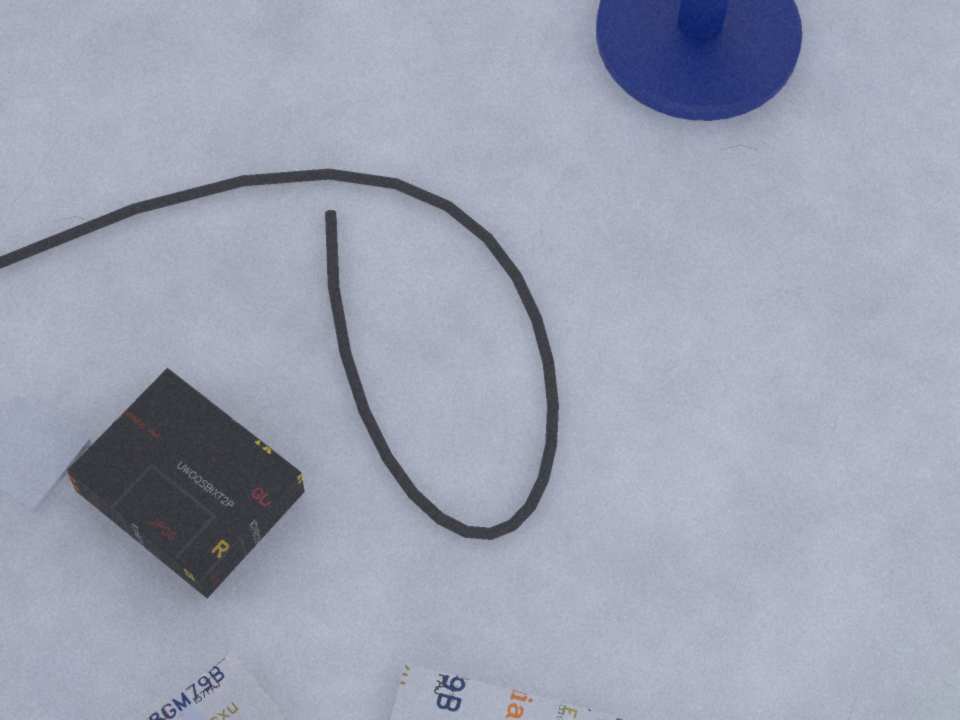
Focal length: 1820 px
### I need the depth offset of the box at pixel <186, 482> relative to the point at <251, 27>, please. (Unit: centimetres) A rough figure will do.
-16 centimeters.

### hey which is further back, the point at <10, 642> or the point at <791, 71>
The point at <791, 71>.

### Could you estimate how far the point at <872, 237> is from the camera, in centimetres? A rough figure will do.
103 centimeters.

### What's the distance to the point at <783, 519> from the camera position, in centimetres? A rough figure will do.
96 centimeters.

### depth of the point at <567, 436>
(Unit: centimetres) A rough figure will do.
98 centimeters.

